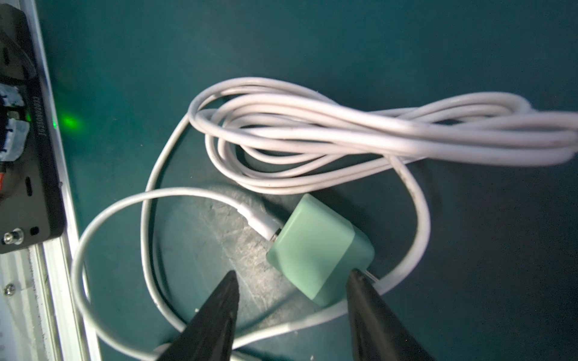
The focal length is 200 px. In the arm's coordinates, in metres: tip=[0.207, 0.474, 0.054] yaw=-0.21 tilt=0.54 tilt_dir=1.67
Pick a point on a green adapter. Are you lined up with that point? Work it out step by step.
Green adapter: pixel (315, 249)
Spot straight below the gripper: (303, 275)
Error right in the image ≈ 0.007 m
Error up in the image ≈ 0.014 m
Image right, in the arm's axes = (cos(yaw), sin(yaw)) = (cos(-0.21), sin(-0.21)) = (0.978, -0.208)
Image up, in the arm's axes = (-sin(yaw), cos(yaw)) = (0.208, 0.978)
Move = error right * image right + error up * image up = 0.007 * (0.978, -0.208) + 0.014 * (0.208, 0.978) = (0.010, 0.012) m
Goal = tip + move = (0.207, 0.474) + (0.010, 0.012) = (0.217, 0.486) m
Length of the move = sqrt(0.010^2 + 0.012^2) = 0.016 m
Lined up (within 0.02 m)? 0.016 < 0.02, so yes
